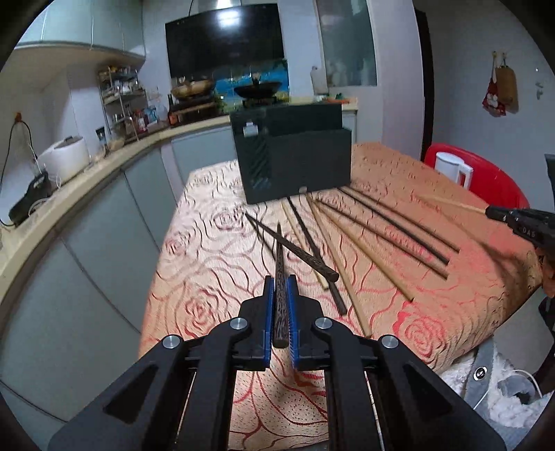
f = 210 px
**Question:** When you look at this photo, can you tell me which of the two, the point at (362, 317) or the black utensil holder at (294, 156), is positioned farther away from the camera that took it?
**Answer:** The black utensil holder at (294, 156)

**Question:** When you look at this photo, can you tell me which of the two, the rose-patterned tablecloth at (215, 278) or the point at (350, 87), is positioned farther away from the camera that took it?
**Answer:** The point at (350, 87)

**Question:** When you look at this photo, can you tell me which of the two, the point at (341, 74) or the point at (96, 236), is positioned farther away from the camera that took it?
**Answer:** The point at (341, 74)

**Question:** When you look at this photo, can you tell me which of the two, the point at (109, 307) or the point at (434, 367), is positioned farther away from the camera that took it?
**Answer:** The point at (109, 307)

